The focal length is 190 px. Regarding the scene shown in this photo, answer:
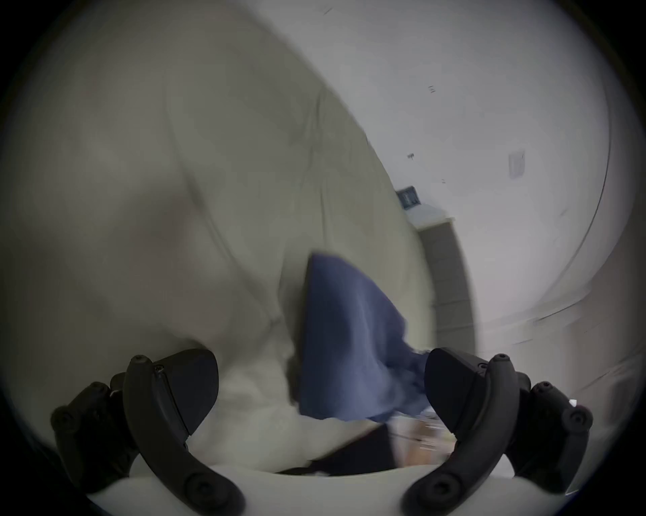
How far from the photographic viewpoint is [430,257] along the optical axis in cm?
119.4

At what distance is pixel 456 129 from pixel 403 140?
1.082 ft

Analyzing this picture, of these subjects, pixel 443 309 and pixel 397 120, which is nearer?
pixel 397 120

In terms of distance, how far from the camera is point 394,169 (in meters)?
1.06

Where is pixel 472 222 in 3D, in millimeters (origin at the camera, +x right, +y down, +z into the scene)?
(1208, -292, 1226)

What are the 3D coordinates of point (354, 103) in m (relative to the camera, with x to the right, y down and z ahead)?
(0.163, -0.804, 0.767)

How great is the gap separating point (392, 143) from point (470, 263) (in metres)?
1.45

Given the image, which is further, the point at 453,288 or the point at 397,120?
the point at 453,288

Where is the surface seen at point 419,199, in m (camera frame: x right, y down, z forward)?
(0.674, -0.419, 1.198)

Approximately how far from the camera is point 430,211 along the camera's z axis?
4.128 feet

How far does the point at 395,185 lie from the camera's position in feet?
3.79

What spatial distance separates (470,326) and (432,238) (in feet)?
2.29

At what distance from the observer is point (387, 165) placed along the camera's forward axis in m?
1.05

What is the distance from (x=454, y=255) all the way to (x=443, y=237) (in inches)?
7.25

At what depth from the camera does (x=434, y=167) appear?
0.97 metres

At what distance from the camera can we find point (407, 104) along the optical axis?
708mm

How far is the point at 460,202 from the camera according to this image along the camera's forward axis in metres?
1.12

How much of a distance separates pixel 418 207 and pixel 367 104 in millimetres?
797

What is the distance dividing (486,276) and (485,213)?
849mm

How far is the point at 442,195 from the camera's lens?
1122 mm
